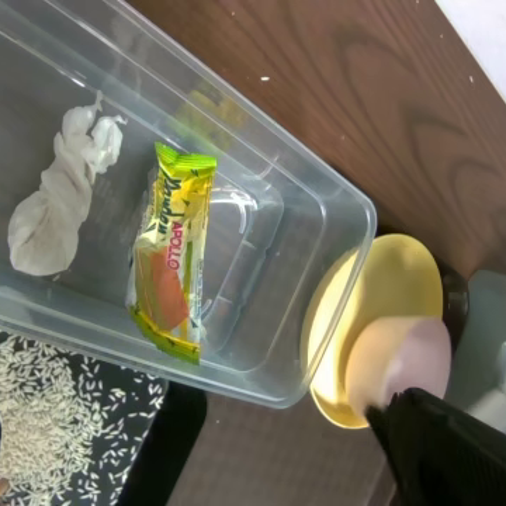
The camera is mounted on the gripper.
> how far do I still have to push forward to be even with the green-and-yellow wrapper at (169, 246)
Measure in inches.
6.5 inches.
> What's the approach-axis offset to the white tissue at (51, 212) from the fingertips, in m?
0.161 meters.
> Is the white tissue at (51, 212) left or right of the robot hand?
Left.
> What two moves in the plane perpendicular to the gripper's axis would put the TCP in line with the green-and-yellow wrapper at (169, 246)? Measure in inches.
0.5 inches to the left; 1.5 inches down.
